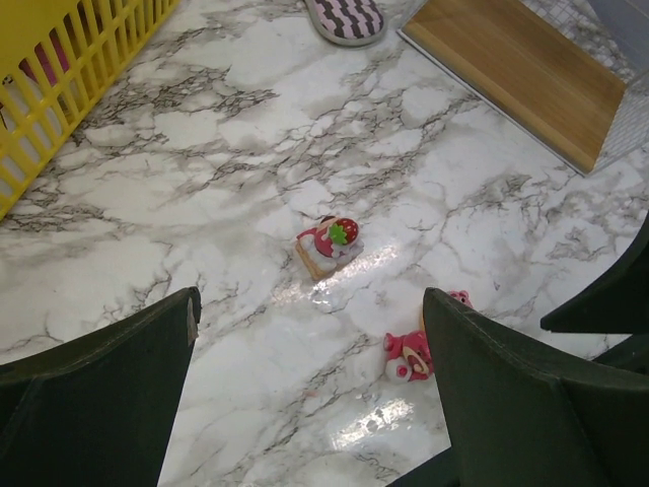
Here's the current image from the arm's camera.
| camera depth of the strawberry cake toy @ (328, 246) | 32 centimeters. |
